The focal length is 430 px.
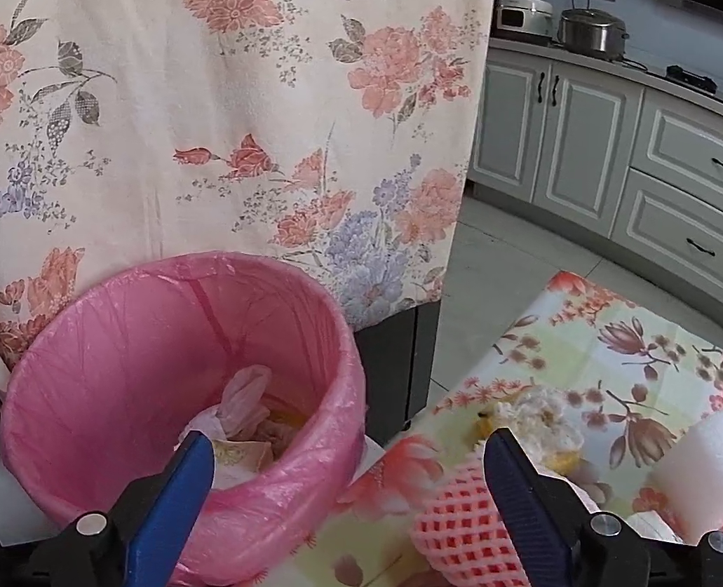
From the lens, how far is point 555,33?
1.569m

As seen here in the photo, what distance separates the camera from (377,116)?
47.3 cm

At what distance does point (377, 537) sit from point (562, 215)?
173.3cm

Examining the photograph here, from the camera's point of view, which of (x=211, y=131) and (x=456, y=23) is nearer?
(x=211, y=131)

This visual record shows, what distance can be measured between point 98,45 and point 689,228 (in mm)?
1713

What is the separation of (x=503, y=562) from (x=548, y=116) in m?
1.731

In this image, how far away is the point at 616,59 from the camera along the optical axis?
4.468ft

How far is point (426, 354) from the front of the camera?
2.803ft

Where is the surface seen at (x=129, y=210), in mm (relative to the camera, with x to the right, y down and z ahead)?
(-200, -76, 333)

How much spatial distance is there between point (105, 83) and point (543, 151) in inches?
66.37

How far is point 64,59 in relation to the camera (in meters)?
0.235

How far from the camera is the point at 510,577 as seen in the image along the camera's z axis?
6.07 inches

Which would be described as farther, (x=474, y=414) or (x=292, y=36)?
(x=292, y=36)

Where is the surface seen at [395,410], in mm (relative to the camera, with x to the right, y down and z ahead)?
(71, 243, 878)

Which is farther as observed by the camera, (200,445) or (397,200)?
(397,200)

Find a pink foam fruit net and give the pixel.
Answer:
(470,538)

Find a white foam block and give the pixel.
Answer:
[712, 468]

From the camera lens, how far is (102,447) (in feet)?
1.016

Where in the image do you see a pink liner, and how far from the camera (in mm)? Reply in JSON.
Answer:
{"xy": [123, 355], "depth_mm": 332}

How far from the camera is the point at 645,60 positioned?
4.722ft
